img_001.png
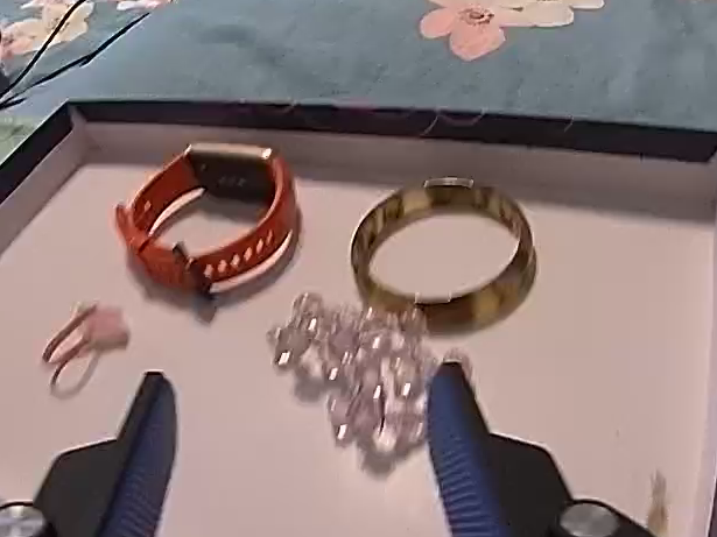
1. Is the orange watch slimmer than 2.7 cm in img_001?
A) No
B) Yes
A
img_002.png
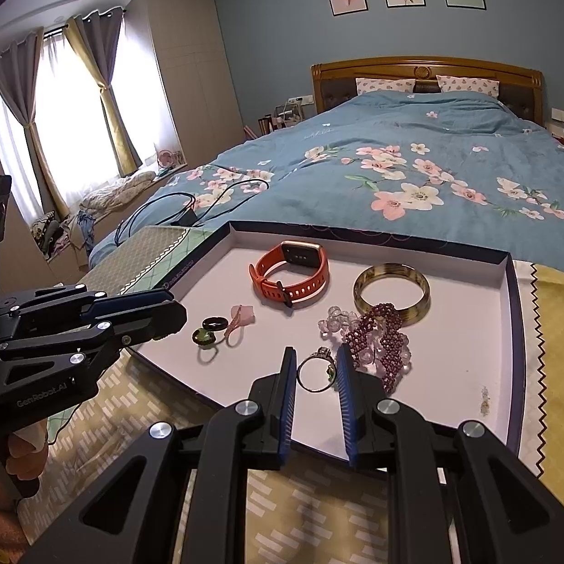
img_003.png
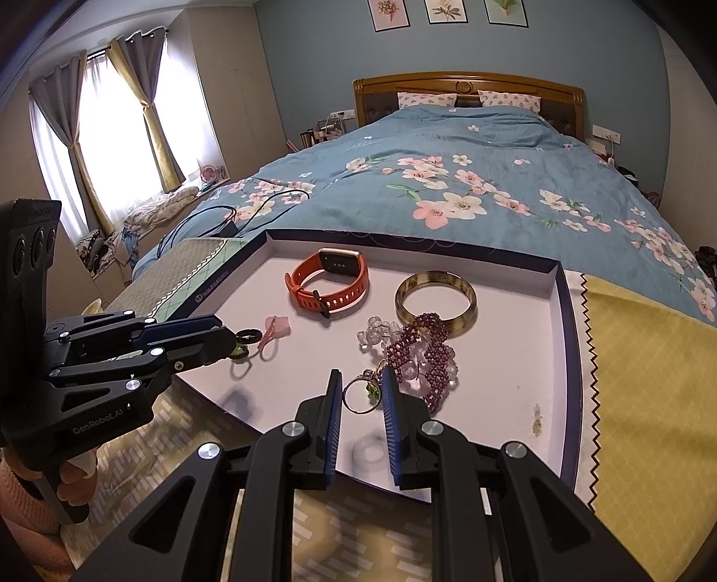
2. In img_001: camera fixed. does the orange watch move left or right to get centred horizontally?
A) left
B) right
B
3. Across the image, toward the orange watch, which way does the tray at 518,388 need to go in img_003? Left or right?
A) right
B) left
B
